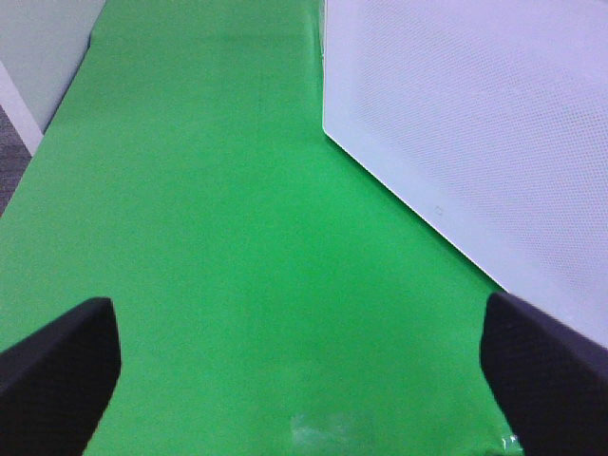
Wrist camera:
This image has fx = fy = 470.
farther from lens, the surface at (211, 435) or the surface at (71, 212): surface at (71, 212)
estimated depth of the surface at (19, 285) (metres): 0.437
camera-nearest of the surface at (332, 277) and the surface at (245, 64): surface at (332, 277)
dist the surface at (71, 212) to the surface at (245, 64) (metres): 0.325
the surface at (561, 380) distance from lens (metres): 0.090
